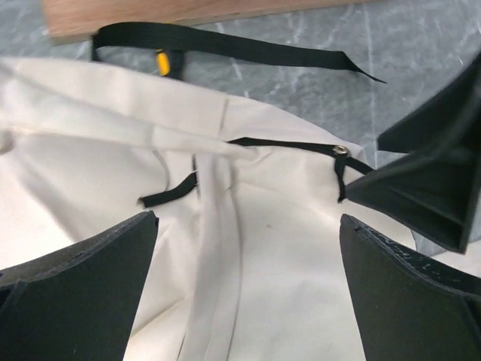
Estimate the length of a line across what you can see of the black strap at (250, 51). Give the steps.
Actual size ≈ 30.7 cm
Edge pixels: (91, 39), (349, 59)
Apparent size = √((349 − 91)² + (59 − 39)²) = 259 px
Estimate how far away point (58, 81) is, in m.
0.259
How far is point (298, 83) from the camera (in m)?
0.404
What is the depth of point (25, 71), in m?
0.247
